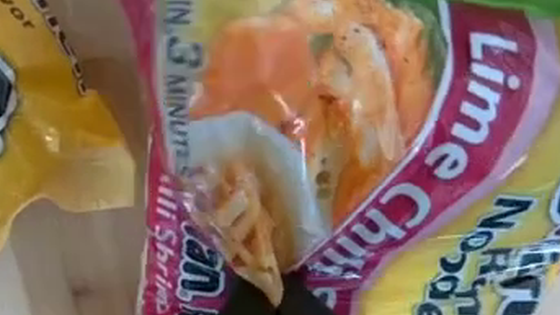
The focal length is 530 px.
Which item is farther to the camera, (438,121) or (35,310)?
(35,310)

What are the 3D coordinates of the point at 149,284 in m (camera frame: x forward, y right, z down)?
(0.102, -0.026, 0.025)

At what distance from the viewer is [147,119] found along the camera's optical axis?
0.12 m

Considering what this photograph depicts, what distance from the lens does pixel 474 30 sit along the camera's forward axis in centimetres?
9.6

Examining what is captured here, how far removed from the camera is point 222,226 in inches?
3.45

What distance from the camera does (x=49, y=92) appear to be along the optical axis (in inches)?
3.62

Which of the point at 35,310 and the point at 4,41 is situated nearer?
the point at 4,41

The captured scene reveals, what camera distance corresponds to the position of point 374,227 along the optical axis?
0.320 feet

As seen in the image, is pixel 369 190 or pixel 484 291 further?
pixel 484 291

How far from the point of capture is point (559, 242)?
4.41 inches

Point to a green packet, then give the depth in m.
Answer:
(366,157), 0.091 m

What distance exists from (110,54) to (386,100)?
0.06m

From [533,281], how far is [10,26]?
0.12 m

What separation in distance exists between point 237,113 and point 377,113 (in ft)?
0.08

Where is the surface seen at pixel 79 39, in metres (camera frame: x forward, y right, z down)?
(0.110, -0.043, -0.025)

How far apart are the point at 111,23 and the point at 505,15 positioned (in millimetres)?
75

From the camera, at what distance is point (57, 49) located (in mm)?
94

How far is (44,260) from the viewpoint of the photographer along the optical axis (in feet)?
0.41
